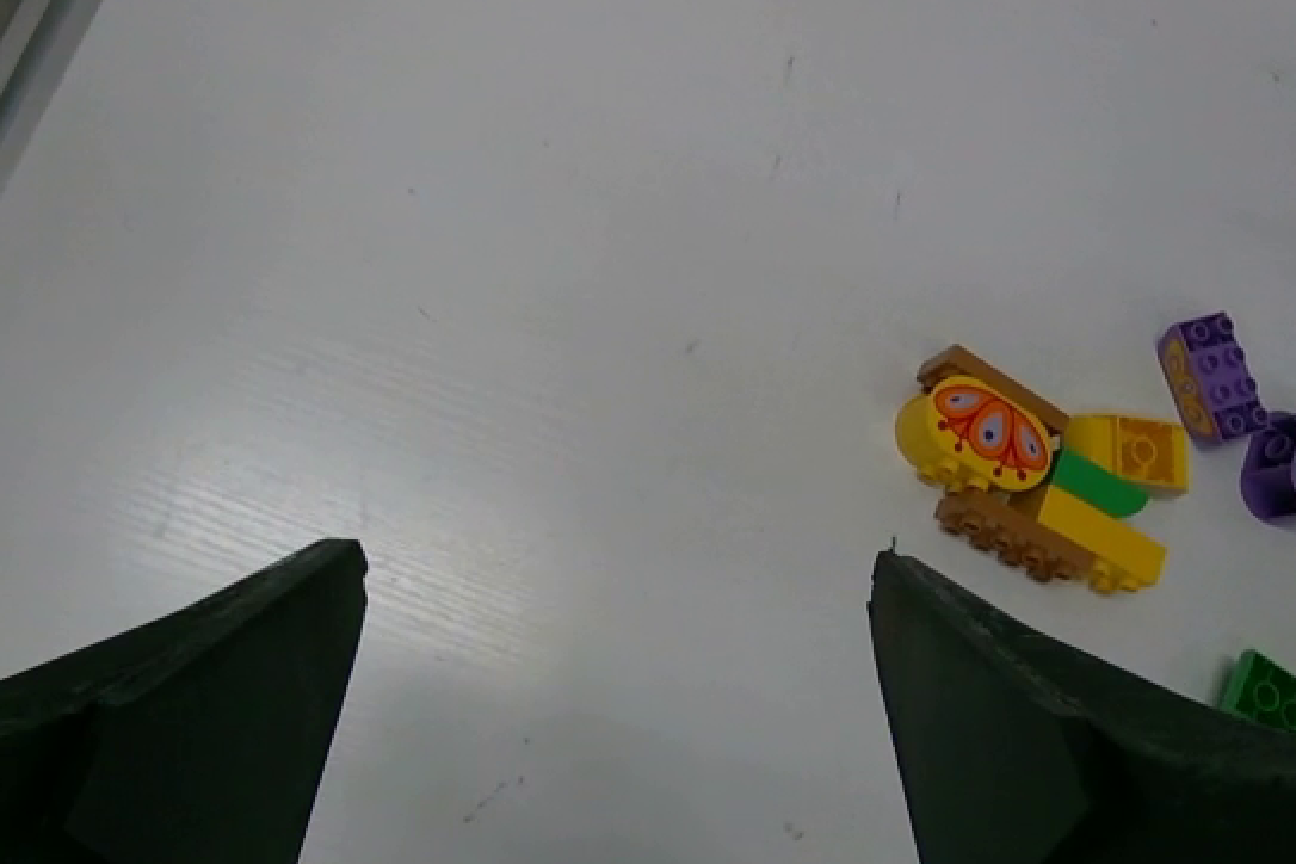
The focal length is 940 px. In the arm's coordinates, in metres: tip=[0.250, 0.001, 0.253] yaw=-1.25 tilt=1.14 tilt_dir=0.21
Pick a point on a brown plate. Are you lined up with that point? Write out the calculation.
Brown plate: at (1006, 531)
Where the gripper would land if it went straight down: (501, 646)
Gap right in the image ~ 0.213 m
Gap up in the image ~ 0.051 m
Image right, in the arm's axes = (cos(yaw), sin(yaw)) = (cos(-1.25), sin(-1.25)) = (0.315, -0.949)
Image up, in the arm's axes = (-sin(yaw), cos(yaw)) = (0.949, 0.315)
Move = gap right * image right + gap up * image up = 0.213 * (0.315, -0.949) + 0.051 * (0.949, 0.315) = (0.115, -0.186) m
New position = tip + move = (0.250, 0.001) + (0.115, -0.186) = (0.365, -0.185) m
Length of the move = sqrt(0.115**2 + (-0.186)**2) = 0.219 m
Lined up (within 0.02 m)? 0.219 >= 0.02, so no
